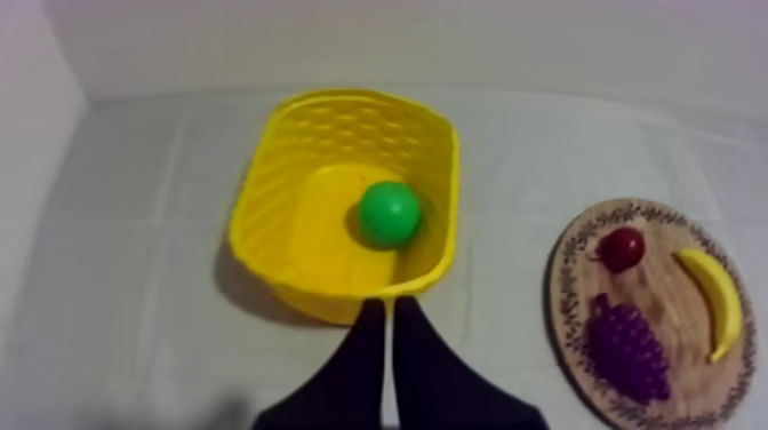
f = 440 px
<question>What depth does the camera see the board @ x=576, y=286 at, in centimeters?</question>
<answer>Around 46.6cm.</answer>
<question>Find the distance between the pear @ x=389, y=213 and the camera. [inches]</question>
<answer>The camera is 17.8in from the pear @ x=389, y=213.</answer>
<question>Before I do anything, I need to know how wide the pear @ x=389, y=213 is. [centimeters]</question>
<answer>Approximately 6.6cm.</answer>
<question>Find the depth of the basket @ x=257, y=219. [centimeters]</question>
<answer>Looks like 40.6cm.</answer>
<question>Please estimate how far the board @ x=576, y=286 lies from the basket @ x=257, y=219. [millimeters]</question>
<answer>It's about 352mm.</answer>
